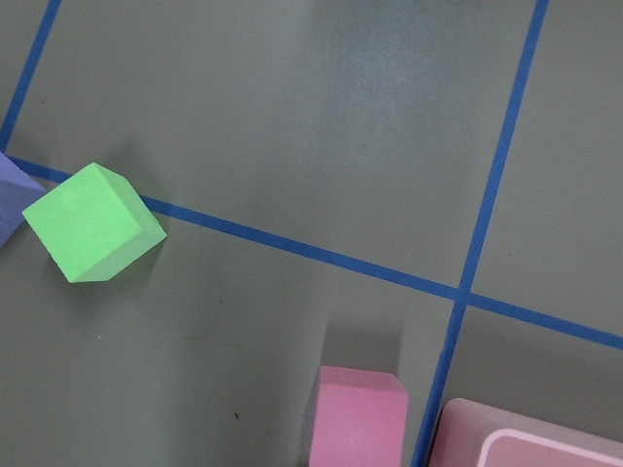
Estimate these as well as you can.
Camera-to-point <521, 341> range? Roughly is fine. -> 36 cm
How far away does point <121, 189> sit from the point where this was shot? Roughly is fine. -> 33 cm
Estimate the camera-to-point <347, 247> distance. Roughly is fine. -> 37 cm
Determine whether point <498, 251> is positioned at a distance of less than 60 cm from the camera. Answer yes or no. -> yes
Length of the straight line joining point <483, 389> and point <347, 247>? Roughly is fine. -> 16 cm
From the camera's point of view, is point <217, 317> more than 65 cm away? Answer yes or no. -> no
